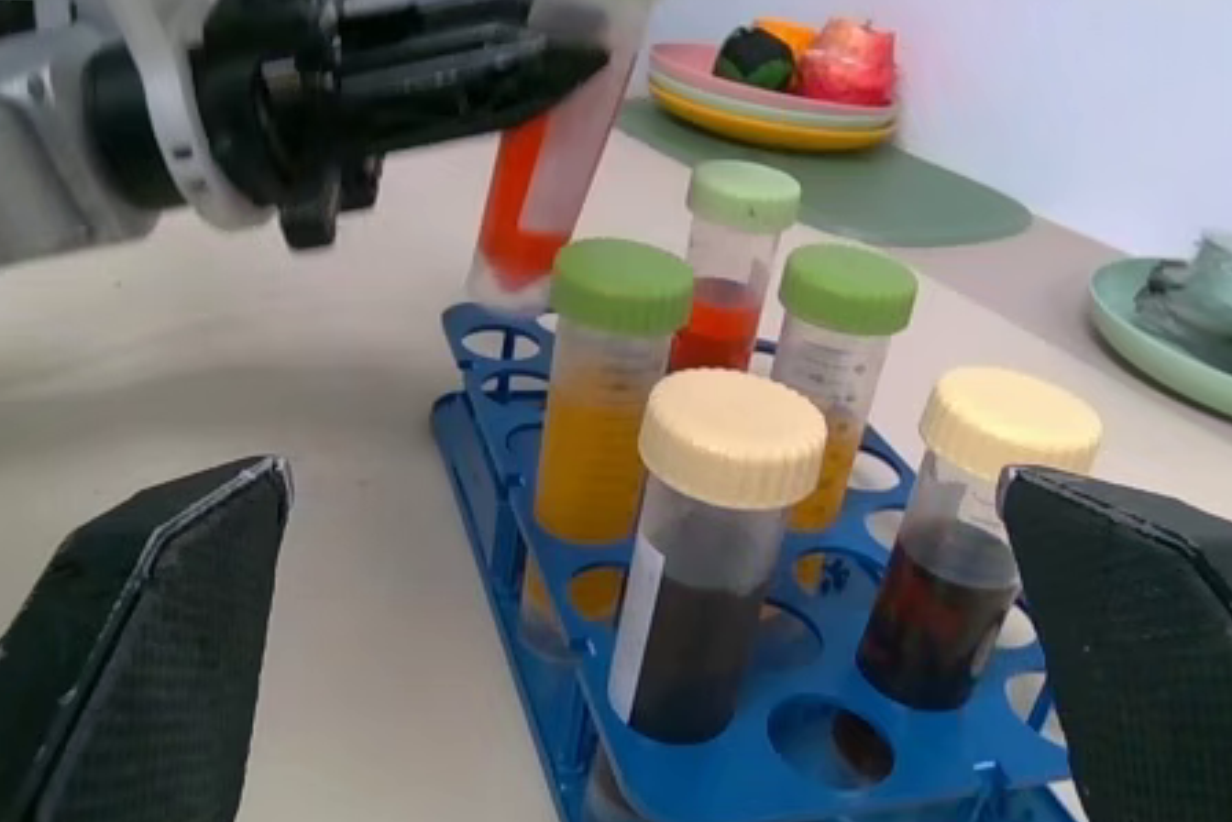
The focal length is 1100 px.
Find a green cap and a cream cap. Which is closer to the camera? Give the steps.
Green cap: pixel (840, 287), depth ≈ 26.7 cm
Cream cap: pixel (730, 438), depth ≈ 19.2 cm
Comparison: 19.2 < 26.7
Closer: cream cap
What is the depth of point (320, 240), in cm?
33.8
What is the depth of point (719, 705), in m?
0.218
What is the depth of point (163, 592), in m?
0.072
